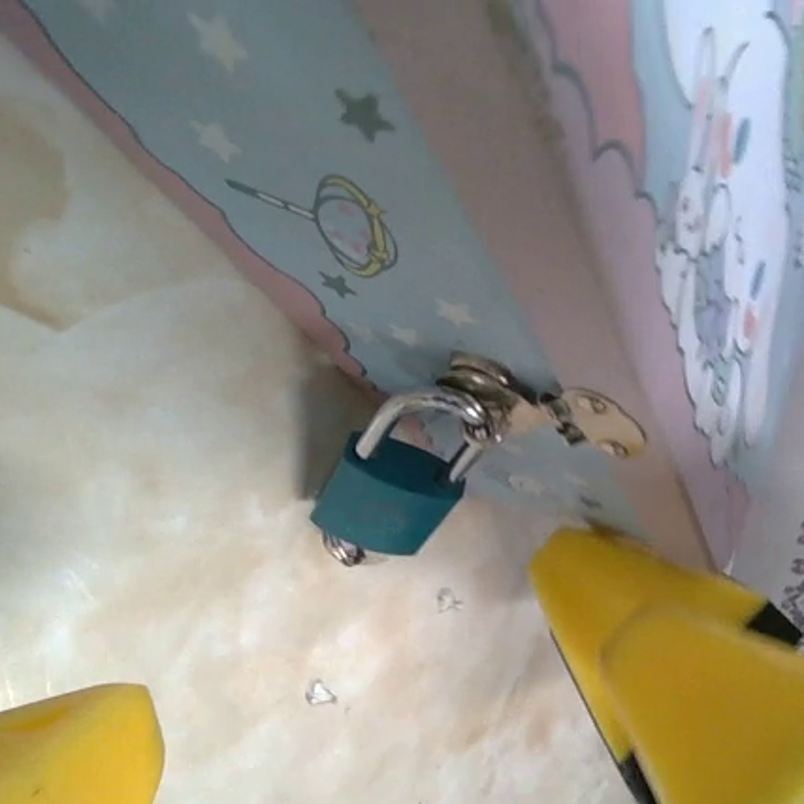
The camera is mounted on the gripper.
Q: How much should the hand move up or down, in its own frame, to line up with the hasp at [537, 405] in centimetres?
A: 2.3 cm up
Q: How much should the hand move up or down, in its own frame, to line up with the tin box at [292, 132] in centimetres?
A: 6.8 cm up
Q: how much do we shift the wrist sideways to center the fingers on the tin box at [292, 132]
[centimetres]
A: 2.6 cm to the left
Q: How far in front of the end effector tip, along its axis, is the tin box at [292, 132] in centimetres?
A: 2.6 cm
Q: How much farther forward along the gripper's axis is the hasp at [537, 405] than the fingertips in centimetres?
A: 5.1 cm
